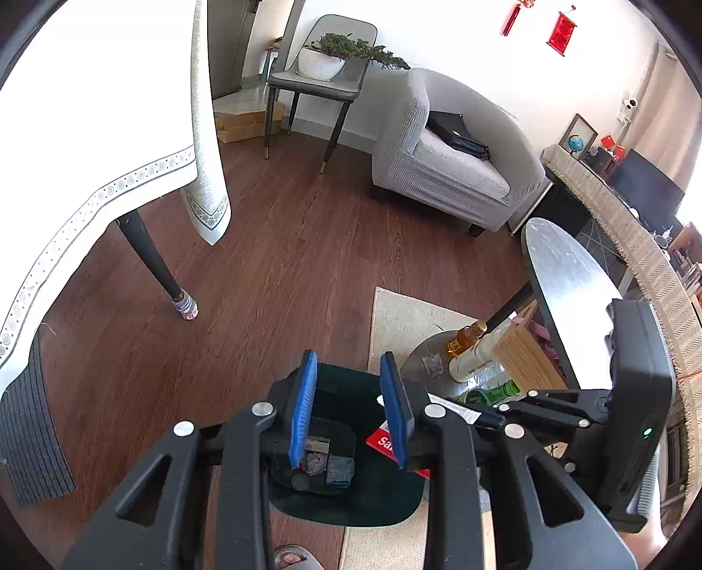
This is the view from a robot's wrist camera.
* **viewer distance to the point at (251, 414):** 7.5 centimetres
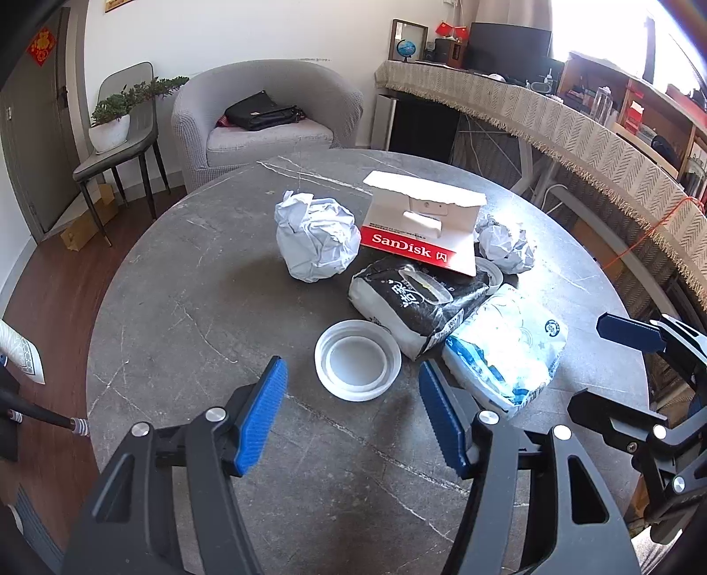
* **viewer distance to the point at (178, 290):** 15.1 centimetres
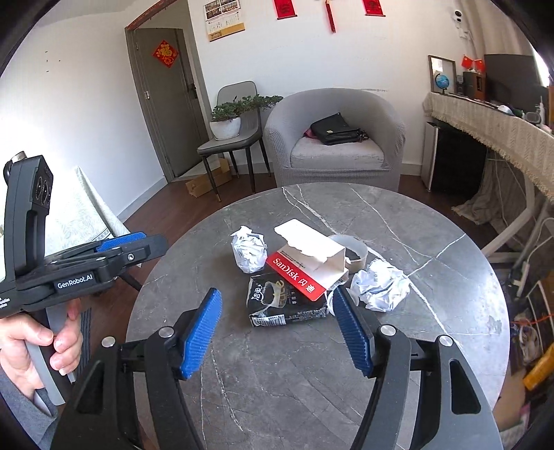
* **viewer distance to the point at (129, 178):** 174.1 centimetres
